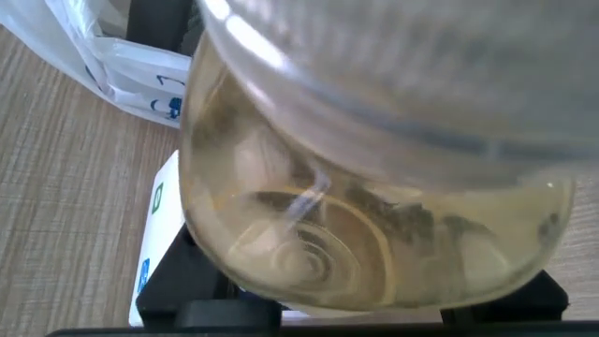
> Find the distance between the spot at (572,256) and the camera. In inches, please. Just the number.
9.0
